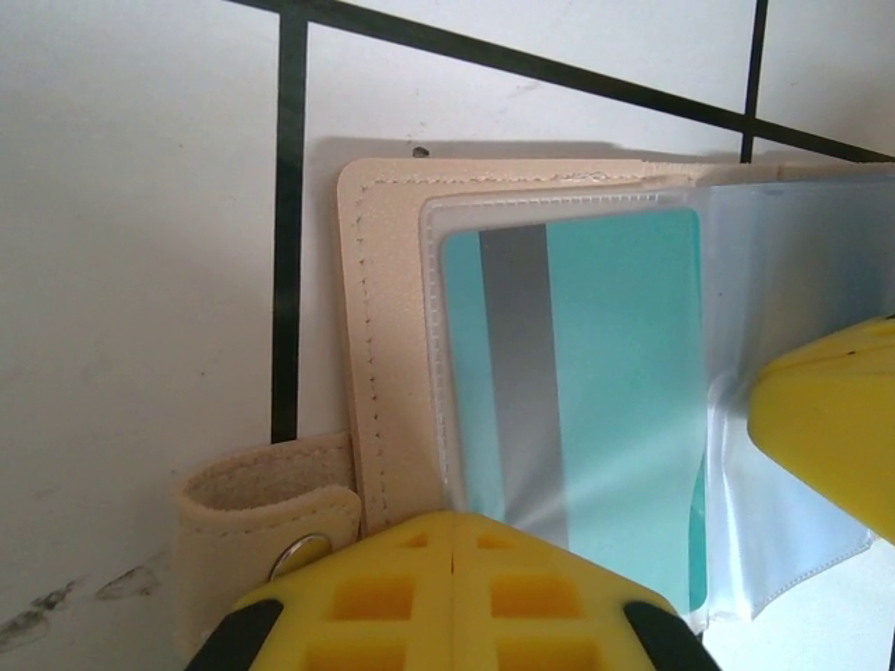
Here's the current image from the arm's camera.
(1) In the wrist cam, what up/down offset separates the end effector's pointing axis from the teal credit card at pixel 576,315? Tell me briefly.
Solution: The teal credit card is 0.033 metres up.
(2) What's the distance from my viewpoint to the teal credit card? Tell me briefly.
Solution: Estimated at 0.096 metres.
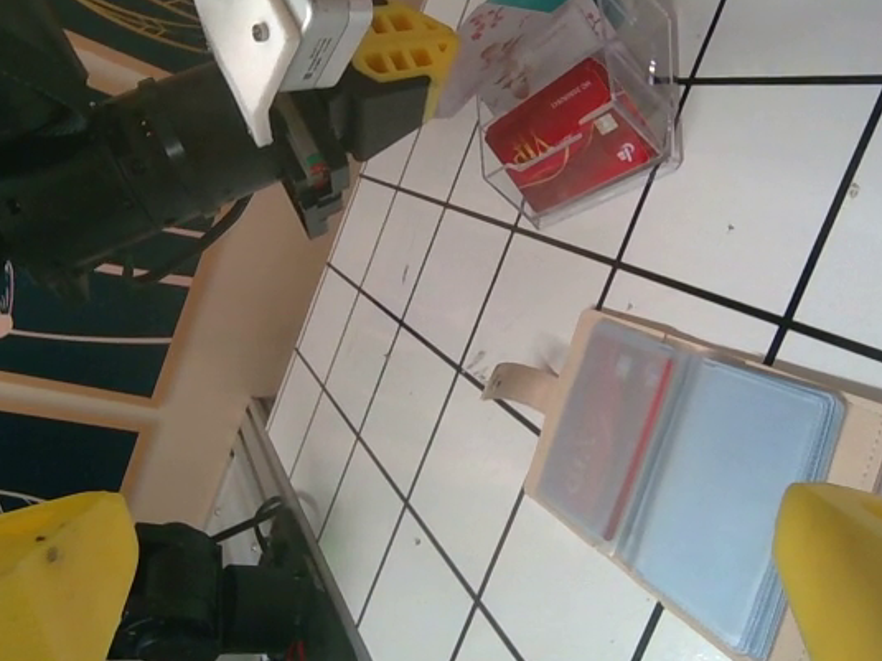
(3) What's the distance from my viewpoint to the red card at pixel 572,122? Tell me briefly.
Solution: Estimated at 0.338 metres.
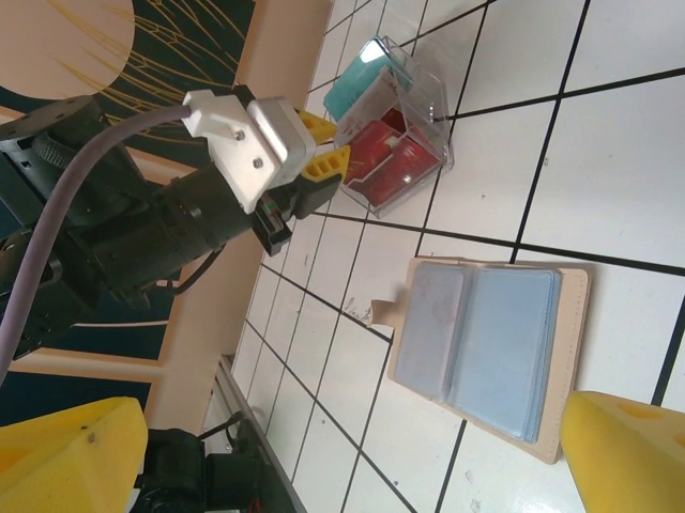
(4) What's the distance from my viewpoint to the tan folding card holder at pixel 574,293? Tell me briefly.
Solution: Estimated at 0.226 metres.
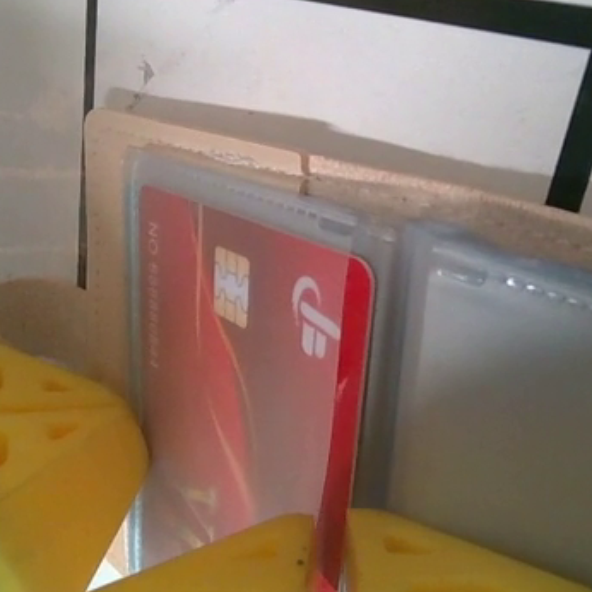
(5) What's the distance from my viewpoint to the red credit card? Tell me briefly.
Solution: Estimated at 0.097 metres.
